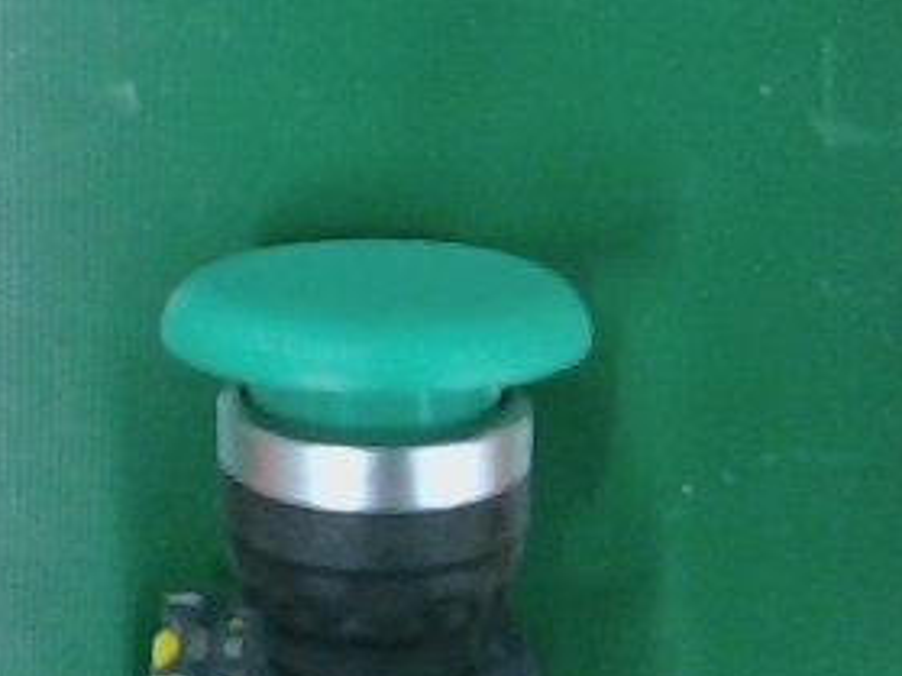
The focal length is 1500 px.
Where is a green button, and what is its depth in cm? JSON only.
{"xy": [354, 338], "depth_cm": 13.1}
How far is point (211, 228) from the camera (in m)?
0.15
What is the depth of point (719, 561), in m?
0.16
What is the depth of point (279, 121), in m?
0.15
